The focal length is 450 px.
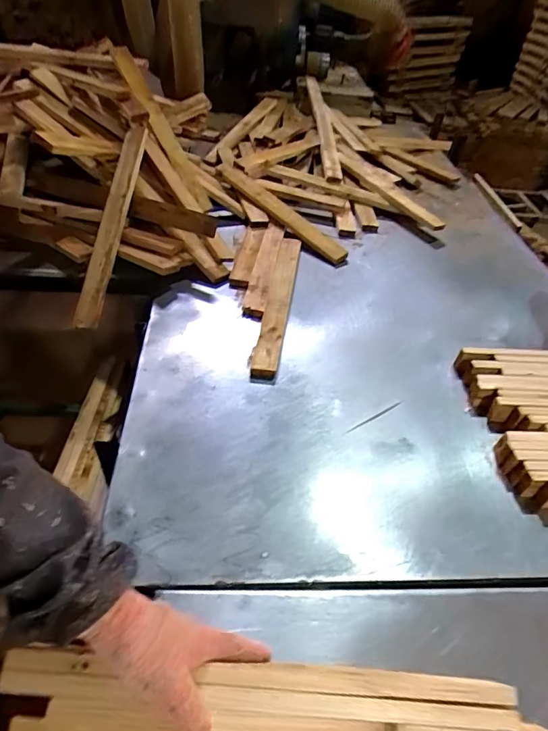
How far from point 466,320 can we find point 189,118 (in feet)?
3.363

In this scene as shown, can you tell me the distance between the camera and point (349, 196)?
131.5 cm

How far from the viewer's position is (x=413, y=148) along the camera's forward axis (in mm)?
1739

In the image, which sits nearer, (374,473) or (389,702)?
(389,702)

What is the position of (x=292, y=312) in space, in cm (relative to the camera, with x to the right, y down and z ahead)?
(4.2, -12.0, 101.6)

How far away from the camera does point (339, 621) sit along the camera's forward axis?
21.43 inches

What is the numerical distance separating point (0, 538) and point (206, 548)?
281 millimetres

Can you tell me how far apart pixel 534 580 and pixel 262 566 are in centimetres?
36.3

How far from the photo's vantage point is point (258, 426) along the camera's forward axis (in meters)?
0.737

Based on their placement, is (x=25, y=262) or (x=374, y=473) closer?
(x=374, y=473)

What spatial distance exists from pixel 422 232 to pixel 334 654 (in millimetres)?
1096

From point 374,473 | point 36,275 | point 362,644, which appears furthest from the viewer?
point 36,275

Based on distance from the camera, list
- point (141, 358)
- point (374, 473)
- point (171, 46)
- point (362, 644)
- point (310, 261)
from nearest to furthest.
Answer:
point (362, 644), point (374, 473), point (141, 358), point (310, 261), point (171, 46)

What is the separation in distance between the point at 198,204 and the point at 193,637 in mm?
956

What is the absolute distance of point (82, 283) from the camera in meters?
0.988

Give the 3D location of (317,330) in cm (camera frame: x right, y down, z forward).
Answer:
(9.2, -7.4, 95.4)

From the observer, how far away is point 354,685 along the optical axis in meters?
0.437

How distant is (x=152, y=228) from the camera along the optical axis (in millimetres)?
1064

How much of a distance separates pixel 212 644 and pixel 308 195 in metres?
1.165

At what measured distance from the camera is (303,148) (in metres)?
1.510

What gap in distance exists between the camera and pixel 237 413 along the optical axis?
0.751 meters

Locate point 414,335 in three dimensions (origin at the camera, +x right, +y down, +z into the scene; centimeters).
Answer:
(30.4, -6.5, 97.1)

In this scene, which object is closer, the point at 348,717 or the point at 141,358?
the point at 348,717
